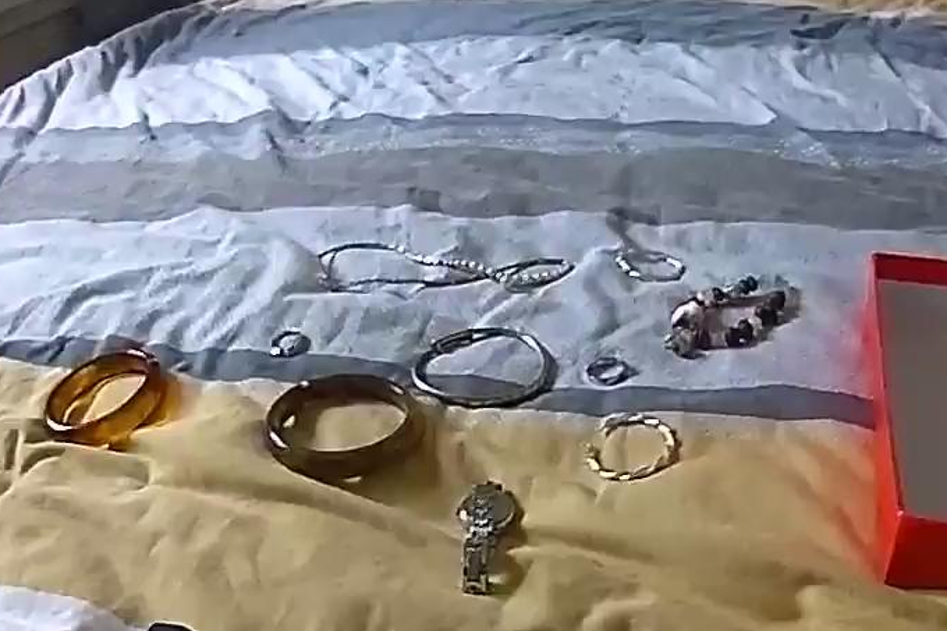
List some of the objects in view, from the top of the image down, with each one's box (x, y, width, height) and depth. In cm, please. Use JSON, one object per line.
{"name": "silver ring", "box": [611, 244, 76, 39], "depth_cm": 52.8}
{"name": "brown bangle", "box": [43, 348, 126, 99], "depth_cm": 42.6}
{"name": "brown bangle", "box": [265, 373, 158, 109], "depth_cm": 41.0}

